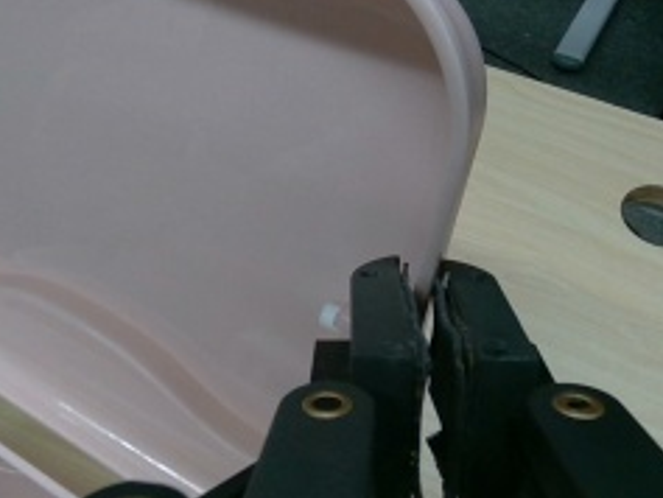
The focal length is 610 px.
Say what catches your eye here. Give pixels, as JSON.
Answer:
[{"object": "lid", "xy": [121, 146]}]

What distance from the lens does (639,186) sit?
0.387 meters

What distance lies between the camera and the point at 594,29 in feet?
4.506

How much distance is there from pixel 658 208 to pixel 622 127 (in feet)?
0.213

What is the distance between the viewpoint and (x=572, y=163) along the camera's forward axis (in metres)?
0.403

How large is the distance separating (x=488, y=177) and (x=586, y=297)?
4.09 inches

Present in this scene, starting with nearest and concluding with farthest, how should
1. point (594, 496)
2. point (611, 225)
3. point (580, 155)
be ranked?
point (594, 496)
point (611, 225)
point (580, 155)

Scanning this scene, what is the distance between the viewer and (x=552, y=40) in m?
1.408

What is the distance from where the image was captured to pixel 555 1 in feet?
4.874

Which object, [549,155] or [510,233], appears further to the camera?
[549,155]

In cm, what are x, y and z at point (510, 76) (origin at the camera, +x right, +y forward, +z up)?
(13.5, 45.4, 12.9)

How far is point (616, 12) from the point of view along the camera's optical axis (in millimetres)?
1435

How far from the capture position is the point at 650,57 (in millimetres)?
1342

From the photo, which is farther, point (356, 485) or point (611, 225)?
point (611, 225)

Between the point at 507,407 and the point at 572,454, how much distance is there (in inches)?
0.60

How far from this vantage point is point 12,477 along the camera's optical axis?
0.315m

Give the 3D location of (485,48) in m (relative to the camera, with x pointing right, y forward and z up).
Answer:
(0.359, 1.412, 0.465)

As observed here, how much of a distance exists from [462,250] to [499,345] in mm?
299
